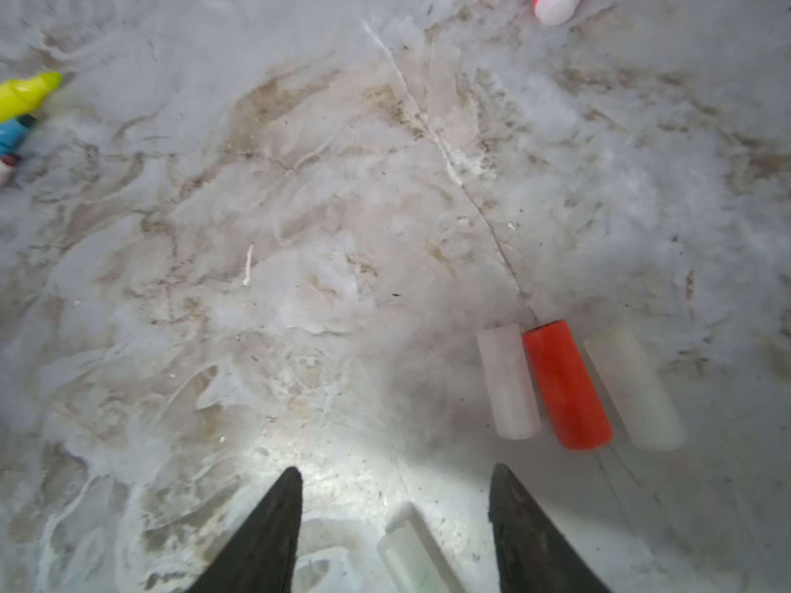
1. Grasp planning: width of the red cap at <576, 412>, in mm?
I'd say 16 mm.
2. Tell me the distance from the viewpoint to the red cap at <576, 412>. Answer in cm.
I'd say 11 cm.
